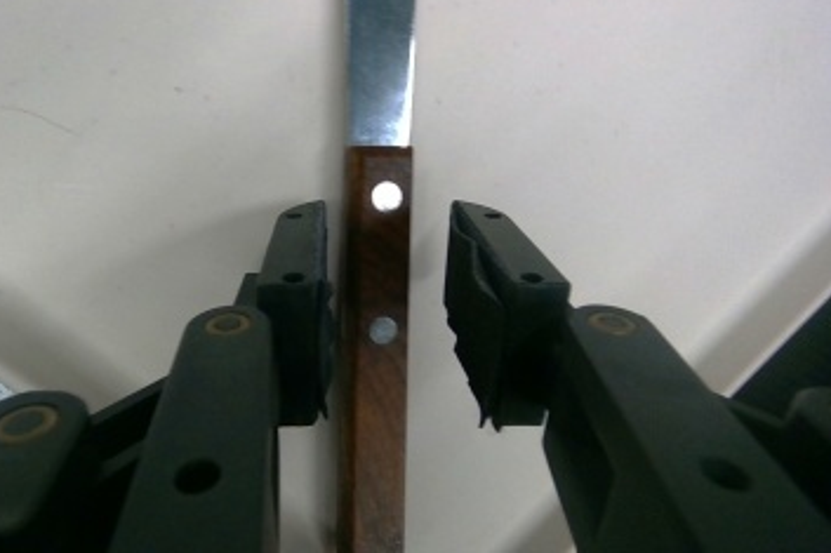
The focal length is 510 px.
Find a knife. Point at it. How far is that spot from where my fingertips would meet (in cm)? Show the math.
Where the fingertips would meet: at (399, 280), depth ≈ 11.2 cm
Knife: at (375, 511), depth ≈ 10.1 cm
Forward = object depth - fingertip depth = 10.1 - 11.2 = -1.1 cm
Right of the fingertips ≈ -0.6 cm
Down from the fingertips ≈ 4.6 cm
Total distance = √(forward² + right² + down²) = √((-1.1)² + (-0.6)² + 4.6²) = 4.8 cm
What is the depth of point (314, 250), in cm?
8.0
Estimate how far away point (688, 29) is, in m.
0.124
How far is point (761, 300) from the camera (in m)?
0.152
